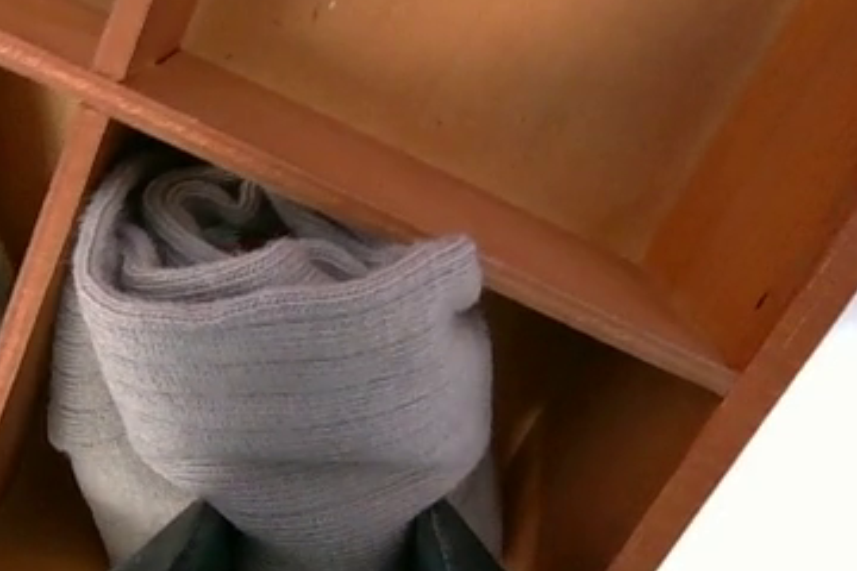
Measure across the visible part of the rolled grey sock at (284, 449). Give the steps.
True size ~ 6.8 cm
Edges: (52, 391), (496, 502)
Size in the image = sqrt((496 - 52)**2 + (502 - 391)**2) = 458 px
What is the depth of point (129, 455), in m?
0.128
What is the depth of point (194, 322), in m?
0.104
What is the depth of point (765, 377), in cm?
11.9
